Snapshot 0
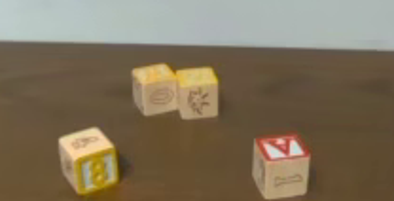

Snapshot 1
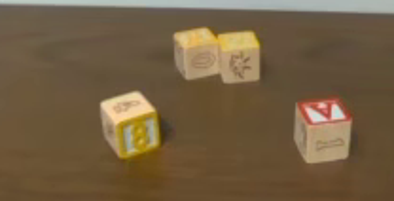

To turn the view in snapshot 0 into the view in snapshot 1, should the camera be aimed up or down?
down
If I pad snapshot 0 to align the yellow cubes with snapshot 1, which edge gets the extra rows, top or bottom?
bottom
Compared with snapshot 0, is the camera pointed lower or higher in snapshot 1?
lower
